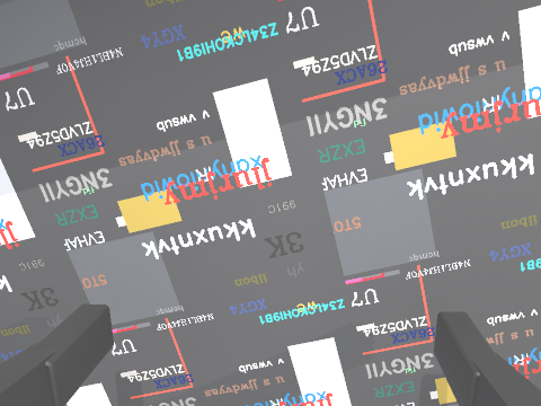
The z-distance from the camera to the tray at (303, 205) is 11.6 cm.
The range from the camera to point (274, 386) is 13.2 cm.
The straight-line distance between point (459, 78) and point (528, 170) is 3.0 cm.
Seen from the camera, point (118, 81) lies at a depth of 11.4 cm.
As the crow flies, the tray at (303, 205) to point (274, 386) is 5.9 cm.
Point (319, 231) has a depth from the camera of 11.8 cm.
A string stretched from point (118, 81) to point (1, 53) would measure 3.0 cm.
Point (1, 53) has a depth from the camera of 11.5 cm.
